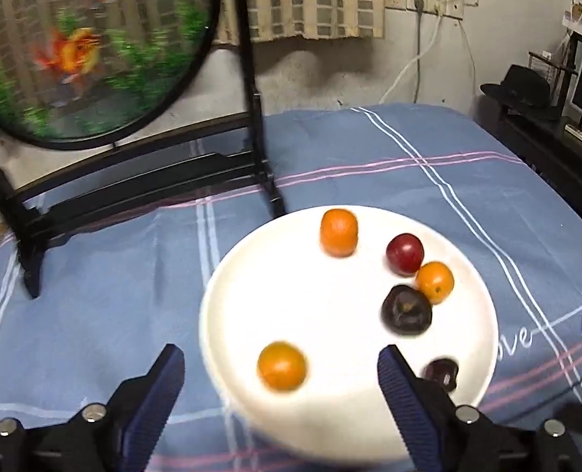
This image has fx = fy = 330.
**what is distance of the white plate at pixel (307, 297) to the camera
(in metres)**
0.299 metres.

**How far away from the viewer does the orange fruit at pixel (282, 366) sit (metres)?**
That's 0.218 metres.

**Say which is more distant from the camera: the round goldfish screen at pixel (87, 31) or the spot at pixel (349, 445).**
The round goldfish screen at pixel (87, 31) is farther.

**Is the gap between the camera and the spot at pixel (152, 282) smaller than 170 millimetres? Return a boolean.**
False

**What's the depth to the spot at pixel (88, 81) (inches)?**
10.7 inches or so.

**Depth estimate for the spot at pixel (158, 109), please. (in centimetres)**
That's 32.5 centimetres.

